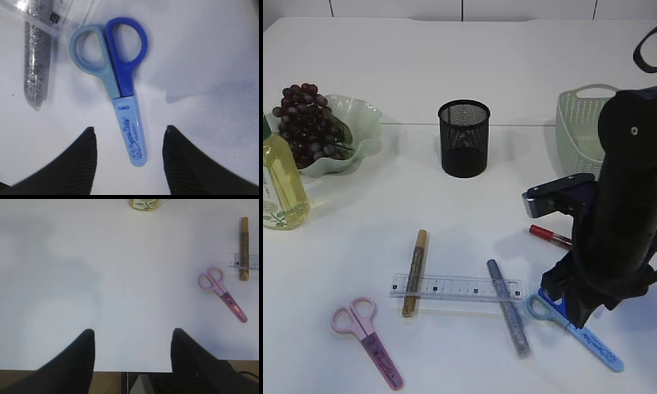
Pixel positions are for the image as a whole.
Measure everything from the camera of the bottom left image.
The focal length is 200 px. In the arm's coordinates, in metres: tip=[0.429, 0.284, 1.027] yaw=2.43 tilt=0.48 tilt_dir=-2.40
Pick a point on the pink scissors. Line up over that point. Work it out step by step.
Pink scissors: at (223, 292)
Spot straight below the gripper: (123, 321)
Gap right in the picture ≈ 0.197 m
Gap up in the picture ≈ 0.059 m
Picture right, in the arm's axes = (cos(yaw), sin(yaw)) = (cos(2.43), sin(2.43)) = (-0.757, 0.653)
Picture up, in the arm's axes = (-sin(yaw), cos(yaw)) = (-0.653, -0.757)
Move = gap right * picture right + gap up * picture up = 0.197 * (-0.757, 0.653) + 0.059 * (-0.653, -0.757) = (-0.188, 0.084) m
Goal = tip + move = (0.429, 0.284) + (-0.188, 0.084) = (0.241, 0.368) m
Distance to move = sqrt((-0.188)^2 + 0.084^2) = 0.206 m
Already lined up (within 0.02 m)? 0.206 >= 0.02, so no
